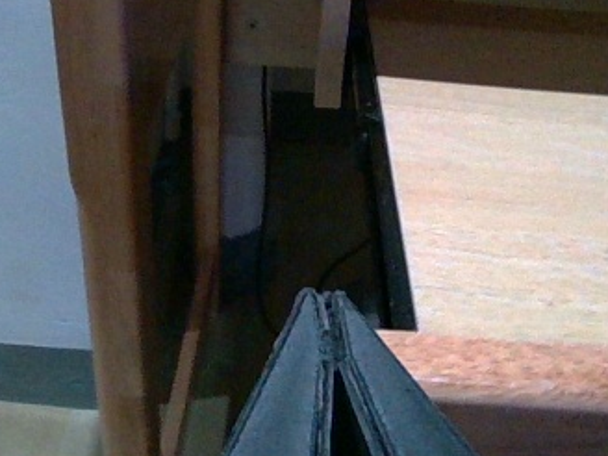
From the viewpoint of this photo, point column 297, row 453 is 2.8 inches away.
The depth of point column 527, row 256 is 9.7 inches.
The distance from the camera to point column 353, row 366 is 3.3 inches.
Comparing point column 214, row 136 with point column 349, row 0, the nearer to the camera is point column 349, row 0.
